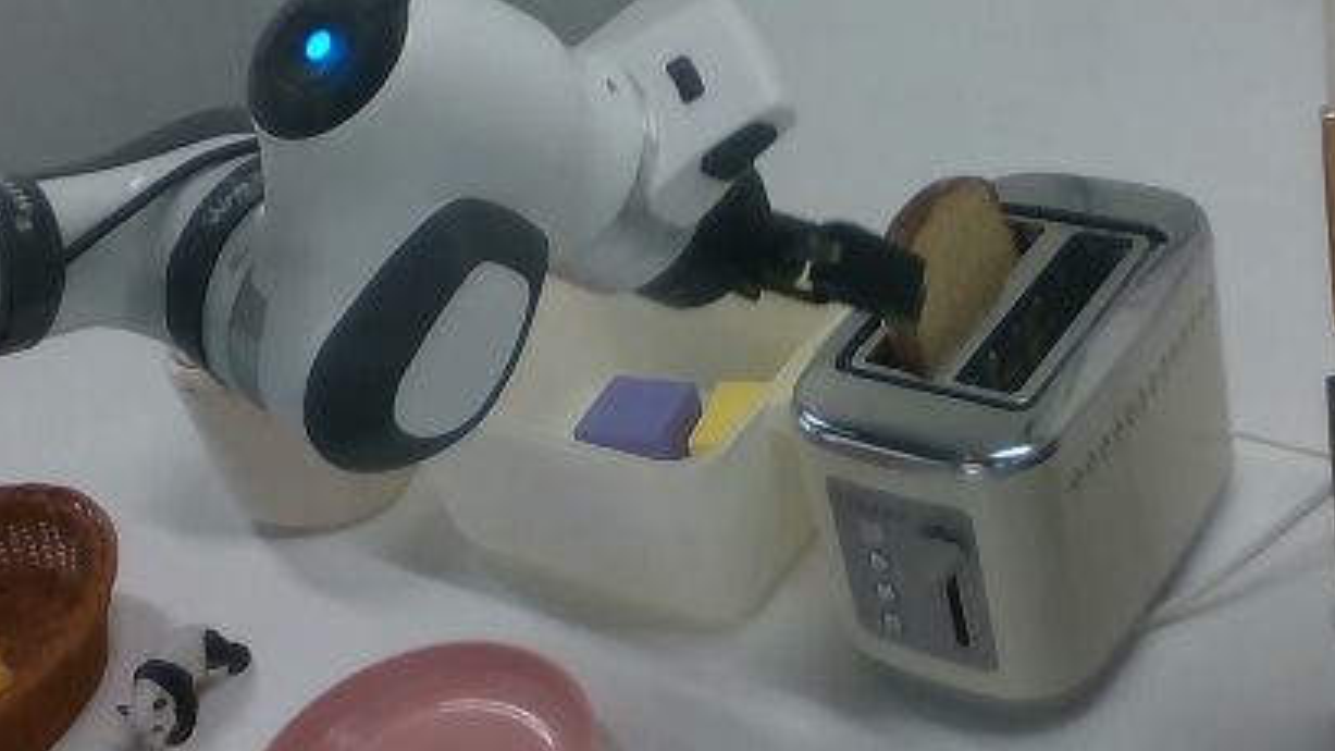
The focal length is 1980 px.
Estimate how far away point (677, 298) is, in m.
0.84
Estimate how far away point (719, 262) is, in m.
0.82
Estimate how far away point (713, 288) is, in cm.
83.5
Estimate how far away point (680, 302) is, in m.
0.84
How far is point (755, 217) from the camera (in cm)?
83.3
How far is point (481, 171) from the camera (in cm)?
69.7
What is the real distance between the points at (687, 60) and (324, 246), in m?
0.17
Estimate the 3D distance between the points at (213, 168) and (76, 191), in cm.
5.1
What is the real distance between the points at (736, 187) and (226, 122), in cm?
20.7
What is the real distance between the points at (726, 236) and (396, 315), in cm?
17.8
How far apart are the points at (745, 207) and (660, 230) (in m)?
0.06
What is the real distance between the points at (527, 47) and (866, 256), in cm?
21.0
